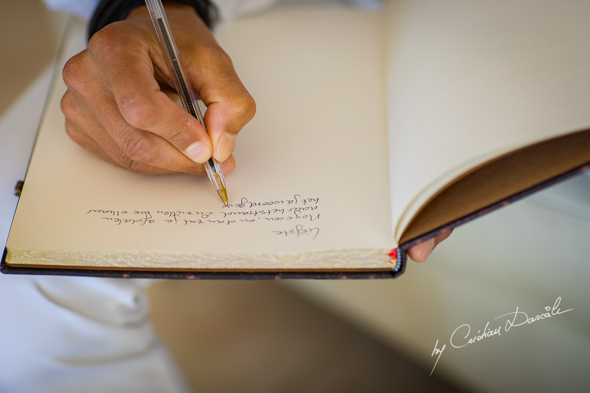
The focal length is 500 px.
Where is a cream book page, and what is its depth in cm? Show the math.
Location: (272, 177)
Edge pixels: (9, 250), (384, 112)
Apparent size = √((384 - 9)² + (250 - 112)²) = 400 px
True size ≈ 20.5 cm
Depth = focal length · true size / apparent size = 500 · 20.5 / 400 = 25.6 cm
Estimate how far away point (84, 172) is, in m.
0.268
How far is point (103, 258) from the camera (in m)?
0.231
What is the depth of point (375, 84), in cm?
30.4
